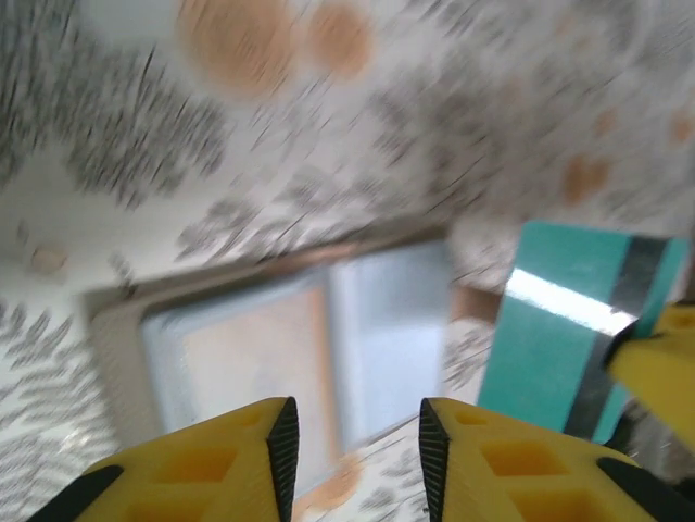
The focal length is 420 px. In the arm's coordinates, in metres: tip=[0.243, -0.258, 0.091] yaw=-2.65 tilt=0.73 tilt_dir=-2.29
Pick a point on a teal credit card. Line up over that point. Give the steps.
Teal credit card: at (582, 283)
Where the gripper would land: (233, 332)
Error right in the picture ≈ 0.097 m
Error up in the picture ≈ 0.013 m
Picture right, in the arm's axes = (cos(yaw), sin(yaw)) = (cos(-2.65), sin(-2.65)) = (-0.882, -0.472)
Picture up, in the arm's axes = (-sin(yaw), cos(yaw)) = (0.472, -0.882)
Move = error right × picture right + error up × picture up = 0.097 × (-0.882, -0.472) + 0.013 × (0.472, -0.882) = (-0.079, -0.057) m
Target = tip + move = (0.243, -0.258) + (-0.079, -0.057) = (0.164, -0.315) m
Distance to move = √((-0.079)² + (-0.057)²) = 0.097 m
Lined up already (within 0.02 m)? 0.097 ≥ 0.02, so no
